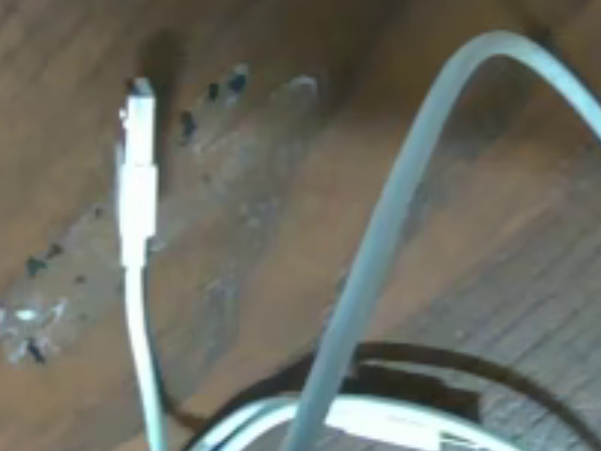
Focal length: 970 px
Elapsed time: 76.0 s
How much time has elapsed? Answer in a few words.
76.0 s

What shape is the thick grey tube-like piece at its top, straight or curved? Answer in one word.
Curved

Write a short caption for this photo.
White cable on a worn wooden surface

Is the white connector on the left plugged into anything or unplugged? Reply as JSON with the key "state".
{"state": "unplugged"}

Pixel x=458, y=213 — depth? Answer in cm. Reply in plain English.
Pixel x=458, y=213 sits about 16.9 cm away.

